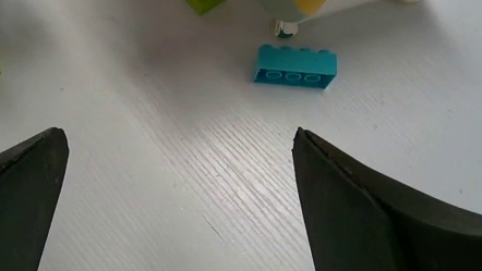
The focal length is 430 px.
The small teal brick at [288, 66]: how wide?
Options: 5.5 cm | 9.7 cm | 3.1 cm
3.1 cm
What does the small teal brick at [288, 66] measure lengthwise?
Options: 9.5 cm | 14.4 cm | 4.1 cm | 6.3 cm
6.3 cm
